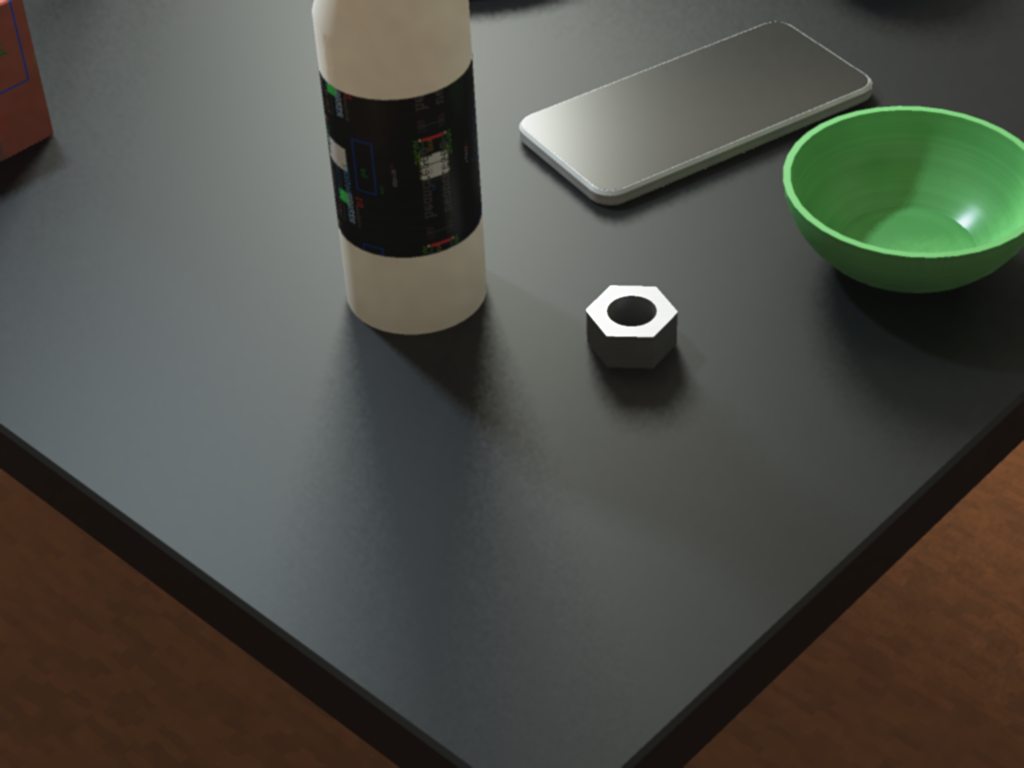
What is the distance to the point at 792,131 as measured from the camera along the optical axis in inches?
35.96

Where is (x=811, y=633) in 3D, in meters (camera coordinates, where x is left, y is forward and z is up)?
(-0.109, 0.710, -0.091)

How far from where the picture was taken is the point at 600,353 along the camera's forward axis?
795 millimetres

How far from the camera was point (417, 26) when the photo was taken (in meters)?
0.724

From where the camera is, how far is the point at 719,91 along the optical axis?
930 millimetres

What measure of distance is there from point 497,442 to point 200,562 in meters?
0.125

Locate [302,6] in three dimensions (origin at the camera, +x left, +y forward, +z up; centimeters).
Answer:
(11.0, 102.3, 19.8)

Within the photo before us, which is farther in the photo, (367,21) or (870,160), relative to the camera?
(870,160)

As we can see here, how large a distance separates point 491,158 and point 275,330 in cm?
15.1

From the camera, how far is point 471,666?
26.63 inches

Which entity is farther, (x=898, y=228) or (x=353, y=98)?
(x=898, y=228)

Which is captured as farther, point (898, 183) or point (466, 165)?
point (898, 183)

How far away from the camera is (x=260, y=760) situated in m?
1.665

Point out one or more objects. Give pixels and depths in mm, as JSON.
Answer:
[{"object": "phone", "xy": [693, 112], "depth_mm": 917}]

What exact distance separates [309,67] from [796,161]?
10.71 inches

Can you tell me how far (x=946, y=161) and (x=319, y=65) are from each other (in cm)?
28.6

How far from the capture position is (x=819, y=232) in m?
0.794

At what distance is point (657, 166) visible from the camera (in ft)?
2.904
